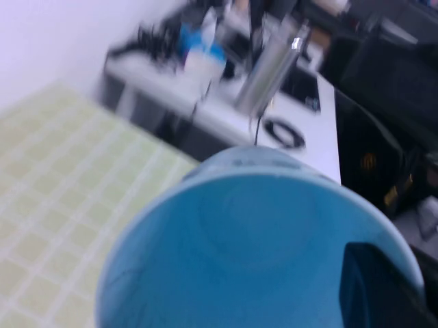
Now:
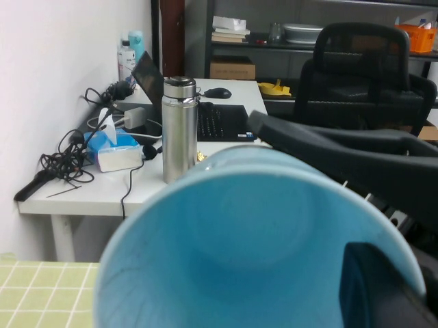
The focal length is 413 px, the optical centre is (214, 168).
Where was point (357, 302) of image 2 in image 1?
on the gripper
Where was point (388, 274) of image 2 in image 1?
on the gripper
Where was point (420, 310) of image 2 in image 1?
on the gripper
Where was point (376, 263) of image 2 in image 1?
on the gripper
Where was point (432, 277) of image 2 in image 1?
on the gripper
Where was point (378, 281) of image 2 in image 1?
on the gripper
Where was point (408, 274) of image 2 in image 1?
on the gripper
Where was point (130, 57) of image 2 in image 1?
out of view
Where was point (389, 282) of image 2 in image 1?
on the gripper
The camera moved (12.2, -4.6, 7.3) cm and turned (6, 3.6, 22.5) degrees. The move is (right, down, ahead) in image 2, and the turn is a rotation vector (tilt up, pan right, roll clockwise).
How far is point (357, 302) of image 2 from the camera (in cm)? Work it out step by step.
Match in image 1: it moves with the camera, so can't triangulate
Estimated depth ≈ 9.8 cm
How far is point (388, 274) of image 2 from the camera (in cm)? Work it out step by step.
Match in image 1: it moves with the camera, so can't triangulate
Estimated depth ≈ 9.2 cm
